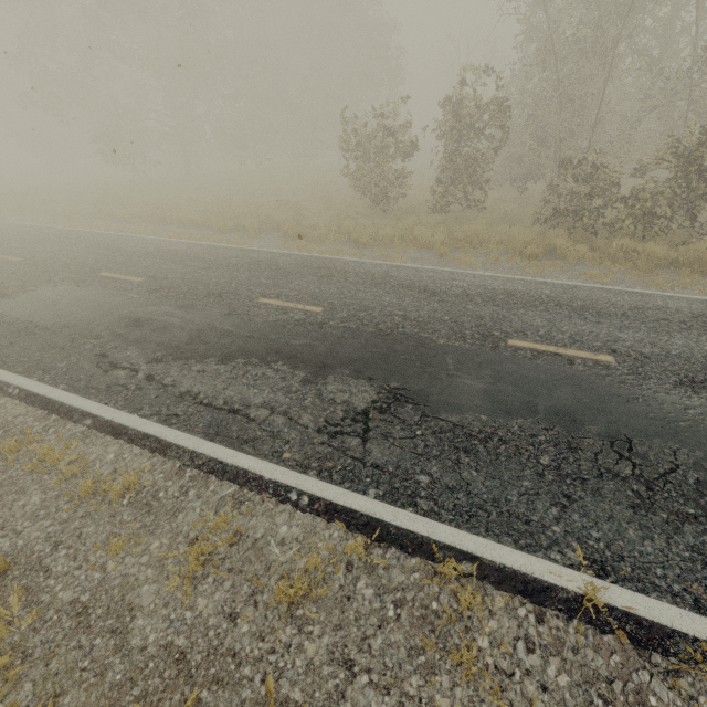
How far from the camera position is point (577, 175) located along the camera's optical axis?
37.1 feet

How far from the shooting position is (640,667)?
8.31 feet

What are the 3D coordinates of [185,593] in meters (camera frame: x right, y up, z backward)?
(-1.44, -2.06, -3.03)

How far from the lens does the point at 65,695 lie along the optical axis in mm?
2512

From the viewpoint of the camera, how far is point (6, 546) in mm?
3438

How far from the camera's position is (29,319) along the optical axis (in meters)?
7.13

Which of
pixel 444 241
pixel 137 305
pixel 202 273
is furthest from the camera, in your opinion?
pixel 444 241

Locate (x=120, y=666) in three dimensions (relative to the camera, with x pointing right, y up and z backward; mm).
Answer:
(-1737, -2339, -2641)

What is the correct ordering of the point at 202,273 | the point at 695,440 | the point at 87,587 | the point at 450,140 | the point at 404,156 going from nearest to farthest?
the point at 87,587, the point at 695,440, the point at 202,273, the point at 450,140, the point at 404,156

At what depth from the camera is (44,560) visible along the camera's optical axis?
3312mm

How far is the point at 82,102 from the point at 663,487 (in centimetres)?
3227

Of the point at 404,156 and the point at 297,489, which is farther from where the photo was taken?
the point at 404,156

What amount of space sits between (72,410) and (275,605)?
13.2ft

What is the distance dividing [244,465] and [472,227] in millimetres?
10477

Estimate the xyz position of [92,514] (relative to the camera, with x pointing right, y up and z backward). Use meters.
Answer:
(-2.74, -1.68, -3.71)

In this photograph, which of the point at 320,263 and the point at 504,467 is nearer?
the point at 504,467

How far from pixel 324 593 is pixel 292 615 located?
0.97 feet

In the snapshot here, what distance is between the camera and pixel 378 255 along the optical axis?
11.0 metres

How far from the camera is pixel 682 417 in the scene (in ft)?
14.2

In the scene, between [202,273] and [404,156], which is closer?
[202,273]

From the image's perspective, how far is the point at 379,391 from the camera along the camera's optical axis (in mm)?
4922

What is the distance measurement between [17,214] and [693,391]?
2621 cm
